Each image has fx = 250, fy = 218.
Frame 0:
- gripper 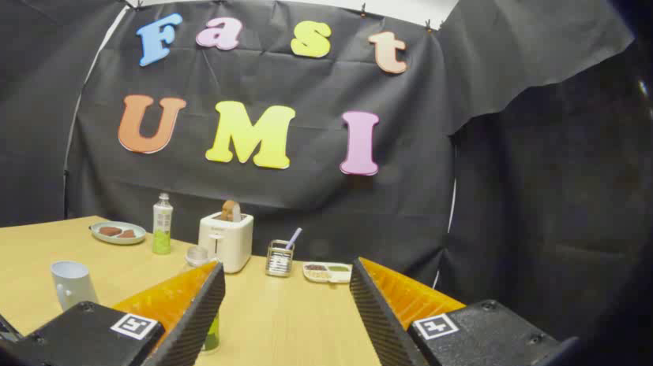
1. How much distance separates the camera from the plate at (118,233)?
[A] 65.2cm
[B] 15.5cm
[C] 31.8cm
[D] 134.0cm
[A] 65.2cm
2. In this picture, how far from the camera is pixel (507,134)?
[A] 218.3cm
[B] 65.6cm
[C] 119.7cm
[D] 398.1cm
[B] 65.6cm
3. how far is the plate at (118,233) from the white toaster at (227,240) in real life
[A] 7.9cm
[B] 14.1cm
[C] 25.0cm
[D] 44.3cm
[D] 44.3cm
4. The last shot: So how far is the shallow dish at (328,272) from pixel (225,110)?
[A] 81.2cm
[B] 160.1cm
[A] 81.2cm
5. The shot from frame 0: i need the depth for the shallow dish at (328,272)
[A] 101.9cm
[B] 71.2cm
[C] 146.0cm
[B] 71.2cm
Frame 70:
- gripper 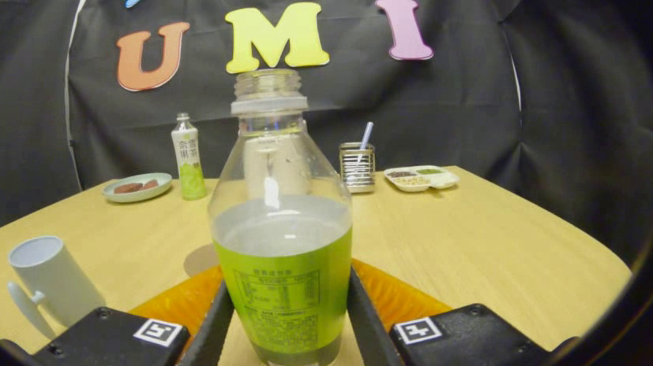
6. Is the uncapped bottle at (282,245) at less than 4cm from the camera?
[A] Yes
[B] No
[B] No
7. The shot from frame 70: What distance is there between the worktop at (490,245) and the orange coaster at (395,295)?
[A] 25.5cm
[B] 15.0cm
[A] 25.5cm
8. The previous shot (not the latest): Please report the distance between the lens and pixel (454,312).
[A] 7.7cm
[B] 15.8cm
[A] 7.7cm
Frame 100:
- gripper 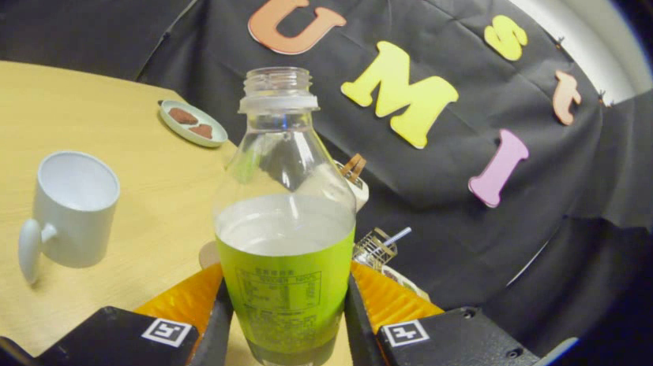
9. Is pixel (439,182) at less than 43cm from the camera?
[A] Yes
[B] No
[B] No
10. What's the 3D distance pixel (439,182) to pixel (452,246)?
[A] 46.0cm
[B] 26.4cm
[B] 26.4cm
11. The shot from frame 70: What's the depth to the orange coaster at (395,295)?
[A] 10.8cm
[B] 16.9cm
[A] 10.8cm
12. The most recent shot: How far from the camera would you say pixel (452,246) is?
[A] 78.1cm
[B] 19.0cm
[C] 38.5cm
[A] 78.1cm
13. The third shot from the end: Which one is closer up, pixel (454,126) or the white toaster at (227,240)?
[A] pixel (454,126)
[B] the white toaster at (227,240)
[B] the white toaster at (227,240)
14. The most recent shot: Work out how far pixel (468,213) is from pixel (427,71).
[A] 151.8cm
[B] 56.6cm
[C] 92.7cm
[B] 56.6cm
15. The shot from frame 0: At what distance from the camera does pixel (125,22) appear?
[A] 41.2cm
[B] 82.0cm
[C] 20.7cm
[B] 82.0cm
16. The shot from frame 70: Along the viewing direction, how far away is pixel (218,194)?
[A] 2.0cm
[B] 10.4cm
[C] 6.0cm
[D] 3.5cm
[B] 10.4cm
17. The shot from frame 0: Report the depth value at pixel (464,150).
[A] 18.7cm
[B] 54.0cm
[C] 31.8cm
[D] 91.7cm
[D] 91.7cm
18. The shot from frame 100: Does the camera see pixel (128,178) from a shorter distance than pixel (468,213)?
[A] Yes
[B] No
[A] Yes
